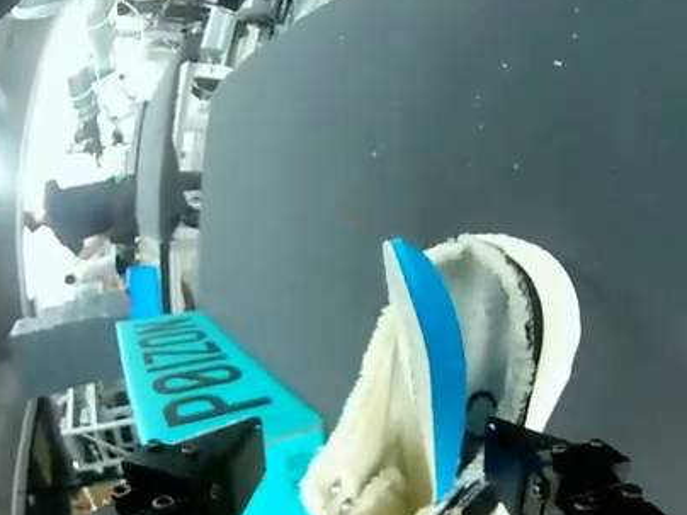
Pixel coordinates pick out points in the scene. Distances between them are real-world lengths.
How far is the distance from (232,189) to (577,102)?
41.3 centimetres

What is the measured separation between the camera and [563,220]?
136 mm

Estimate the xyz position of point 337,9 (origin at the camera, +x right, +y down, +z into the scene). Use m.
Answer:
(-0.011, -0.227, 0.271)

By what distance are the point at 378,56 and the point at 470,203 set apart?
134 millimetres

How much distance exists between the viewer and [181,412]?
279mm

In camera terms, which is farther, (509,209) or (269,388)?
(269,388)

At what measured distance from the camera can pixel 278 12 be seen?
1839 mm

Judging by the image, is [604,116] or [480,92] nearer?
[604,116]

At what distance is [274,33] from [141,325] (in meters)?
2.005

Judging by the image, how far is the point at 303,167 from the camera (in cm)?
30.6

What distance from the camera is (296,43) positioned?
32.5cm

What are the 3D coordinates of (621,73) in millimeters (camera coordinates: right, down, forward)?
(116, -86, 106)

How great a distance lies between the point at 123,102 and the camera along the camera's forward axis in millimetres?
3574

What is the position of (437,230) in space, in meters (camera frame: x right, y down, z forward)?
(0.052, -0.016, 0.194)

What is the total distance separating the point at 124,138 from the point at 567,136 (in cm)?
388.4

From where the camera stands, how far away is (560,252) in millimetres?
138

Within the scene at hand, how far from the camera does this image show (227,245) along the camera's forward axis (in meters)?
0.470

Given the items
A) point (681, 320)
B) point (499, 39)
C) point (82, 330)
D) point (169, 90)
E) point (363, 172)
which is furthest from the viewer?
point (82, 330)

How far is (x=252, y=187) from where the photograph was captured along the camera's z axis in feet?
1.305

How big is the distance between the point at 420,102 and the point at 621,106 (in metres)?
0.118

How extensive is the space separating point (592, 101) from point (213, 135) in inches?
21.33

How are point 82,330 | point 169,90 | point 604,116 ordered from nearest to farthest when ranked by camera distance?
point 604,116 < point 169,90 < point 82,330

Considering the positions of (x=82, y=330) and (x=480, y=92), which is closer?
(x=480, y=92)
